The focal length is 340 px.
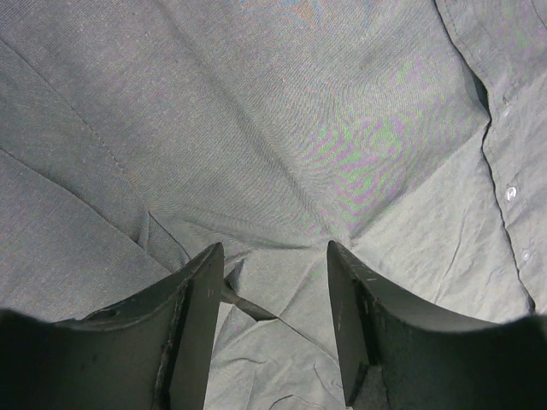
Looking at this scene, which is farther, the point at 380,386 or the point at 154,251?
the point at 154,251

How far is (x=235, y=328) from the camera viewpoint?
8.76 inches

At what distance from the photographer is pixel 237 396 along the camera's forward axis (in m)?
0.251

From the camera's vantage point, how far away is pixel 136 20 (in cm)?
13.4

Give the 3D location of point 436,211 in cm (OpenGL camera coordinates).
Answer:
(11.9, -0.3, -25.1)

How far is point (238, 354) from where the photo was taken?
9.17 inches

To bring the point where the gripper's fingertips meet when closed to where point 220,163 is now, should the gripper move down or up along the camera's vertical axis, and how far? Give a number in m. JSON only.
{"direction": "up", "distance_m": 0.041}

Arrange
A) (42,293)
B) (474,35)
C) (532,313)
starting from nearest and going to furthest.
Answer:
(42,293) < (474,35) < (532,313)

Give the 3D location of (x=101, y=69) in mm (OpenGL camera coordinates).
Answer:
(-73, 56, -136)

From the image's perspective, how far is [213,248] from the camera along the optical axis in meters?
0.132

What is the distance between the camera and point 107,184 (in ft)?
0.508

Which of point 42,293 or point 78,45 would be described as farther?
point 42,293

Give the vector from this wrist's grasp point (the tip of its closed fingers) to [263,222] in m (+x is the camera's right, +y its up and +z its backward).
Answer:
(-0.007, 0.009, -0.047)

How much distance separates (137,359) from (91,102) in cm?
12.0

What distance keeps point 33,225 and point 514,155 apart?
0.319 metres

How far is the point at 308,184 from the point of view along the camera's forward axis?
7.79 inches

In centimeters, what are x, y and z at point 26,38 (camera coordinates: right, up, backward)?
(-9.4, 6.3, -12.4)

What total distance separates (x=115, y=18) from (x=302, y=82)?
0.087 meters

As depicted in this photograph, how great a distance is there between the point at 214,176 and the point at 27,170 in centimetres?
8.0

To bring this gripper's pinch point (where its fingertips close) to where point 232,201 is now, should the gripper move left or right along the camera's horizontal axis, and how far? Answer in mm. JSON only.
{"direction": "left", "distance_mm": 23}

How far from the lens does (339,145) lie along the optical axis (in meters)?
0.197

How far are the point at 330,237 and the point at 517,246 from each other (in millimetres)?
217

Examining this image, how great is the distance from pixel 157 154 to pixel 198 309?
8.7cm

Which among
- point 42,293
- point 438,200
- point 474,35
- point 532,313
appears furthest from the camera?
point 532,313

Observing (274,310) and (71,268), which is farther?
(274,310)

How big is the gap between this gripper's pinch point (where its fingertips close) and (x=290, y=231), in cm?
5.7

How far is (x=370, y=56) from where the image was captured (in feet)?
0.595
